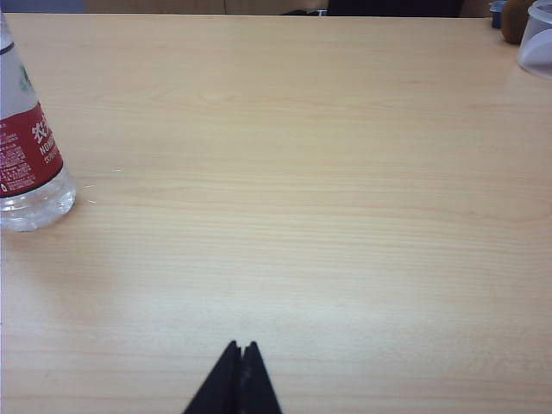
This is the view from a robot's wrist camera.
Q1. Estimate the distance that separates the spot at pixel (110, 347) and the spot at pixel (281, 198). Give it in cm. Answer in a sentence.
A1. The direct distance between the spot at pixel (110, 347) and the spot at pixel (281, 198) works out to 16.7 centimetres.

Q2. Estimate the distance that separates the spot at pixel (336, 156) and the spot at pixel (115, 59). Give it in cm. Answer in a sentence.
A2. The direct distance between the spot at pixel (336, 156) and the spot at pixel (115, 59) works out to 42.4 centimetres.

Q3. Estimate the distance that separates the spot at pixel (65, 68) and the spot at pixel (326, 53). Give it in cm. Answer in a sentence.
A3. The direct distance between the spot at pixel (65, 68) and the spot at pixel (326, 53) works out to 39.1 centimetres.

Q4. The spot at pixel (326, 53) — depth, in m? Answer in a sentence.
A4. The camera sees the spot at pixel (326, 53) at a depth of 0.618 metres.

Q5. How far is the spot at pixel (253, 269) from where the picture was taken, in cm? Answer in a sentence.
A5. The range from the camera to the spot at pixel (253, 269) is 26.7 centimetres.

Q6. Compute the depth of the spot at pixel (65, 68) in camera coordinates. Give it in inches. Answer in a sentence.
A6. The depth of the spot at pixel (65, 68) is 22.7 inches.

